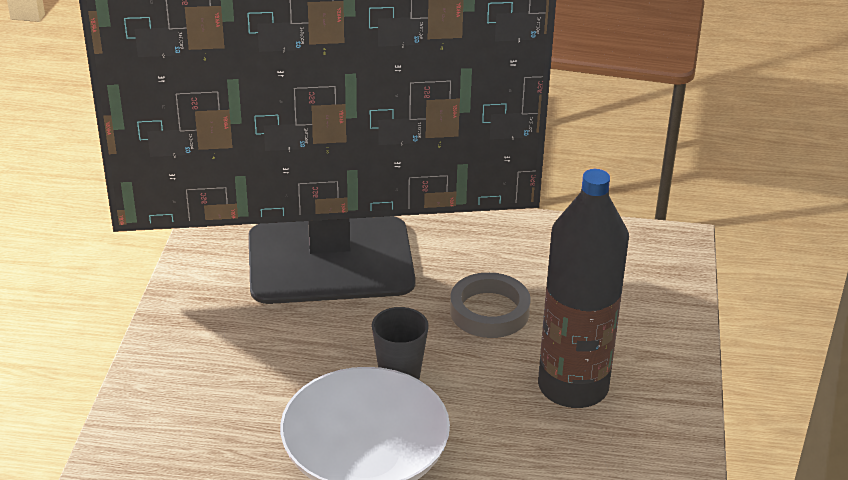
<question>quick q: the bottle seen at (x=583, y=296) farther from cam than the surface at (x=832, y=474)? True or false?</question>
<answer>false</answer>
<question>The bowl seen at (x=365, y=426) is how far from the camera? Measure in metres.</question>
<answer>1.67 meters</answer>
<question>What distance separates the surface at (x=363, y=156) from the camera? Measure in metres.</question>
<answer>1.82 meters</answer>
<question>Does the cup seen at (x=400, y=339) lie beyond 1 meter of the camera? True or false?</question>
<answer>true</answer>
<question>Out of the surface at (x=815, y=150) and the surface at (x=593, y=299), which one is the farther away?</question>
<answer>the surface at (x=815, y=150)</answer>
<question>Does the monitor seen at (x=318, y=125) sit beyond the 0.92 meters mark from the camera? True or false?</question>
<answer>true</answer>
